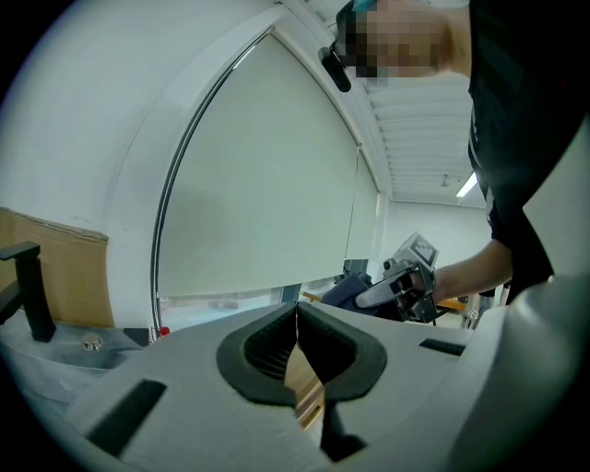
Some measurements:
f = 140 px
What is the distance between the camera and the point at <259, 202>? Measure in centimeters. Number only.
69.0
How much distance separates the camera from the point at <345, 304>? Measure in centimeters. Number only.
20.3
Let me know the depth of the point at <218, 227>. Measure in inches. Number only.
21.5
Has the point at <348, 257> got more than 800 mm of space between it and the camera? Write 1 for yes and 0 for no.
1
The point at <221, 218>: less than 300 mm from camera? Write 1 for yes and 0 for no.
0
